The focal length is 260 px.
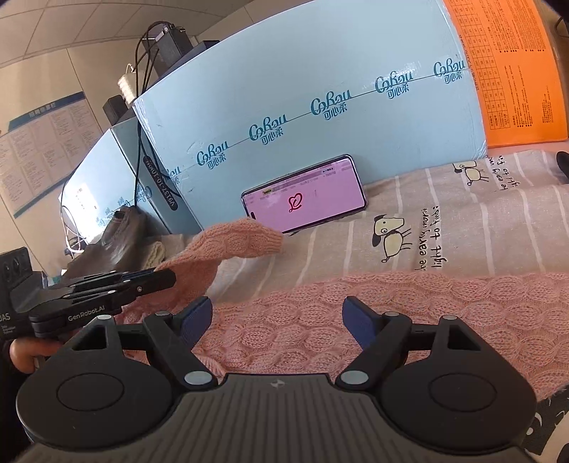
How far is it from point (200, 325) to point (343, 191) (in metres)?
0.270

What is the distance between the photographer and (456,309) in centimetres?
13.7

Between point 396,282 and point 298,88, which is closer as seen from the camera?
point 396,282

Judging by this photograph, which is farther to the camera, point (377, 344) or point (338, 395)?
point (377, 344)

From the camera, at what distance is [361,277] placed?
0.652 ft

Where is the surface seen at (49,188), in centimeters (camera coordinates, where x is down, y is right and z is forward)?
(-39.8, -183.4, 154.9)

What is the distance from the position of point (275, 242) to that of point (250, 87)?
198 mm

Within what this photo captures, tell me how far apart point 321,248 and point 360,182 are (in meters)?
0.114

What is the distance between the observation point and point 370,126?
0.301 metres

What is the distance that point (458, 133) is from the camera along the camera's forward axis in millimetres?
279

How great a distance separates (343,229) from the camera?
0.273 metres

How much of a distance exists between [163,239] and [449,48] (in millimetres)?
555

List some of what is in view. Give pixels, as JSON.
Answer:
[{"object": "sleeve", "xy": [235, 242]}, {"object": "pink cable-knit sweater", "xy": [409, 313]}]

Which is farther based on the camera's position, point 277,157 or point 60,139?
point 60,139

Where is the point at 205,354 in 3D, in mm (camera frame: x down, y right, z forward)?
(100, -59, 206)

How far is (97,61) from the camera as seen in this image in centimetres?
193.8

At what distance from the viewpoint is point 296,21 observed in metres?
0.243

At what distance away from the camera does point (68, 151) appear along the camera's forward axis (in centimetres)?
172.2
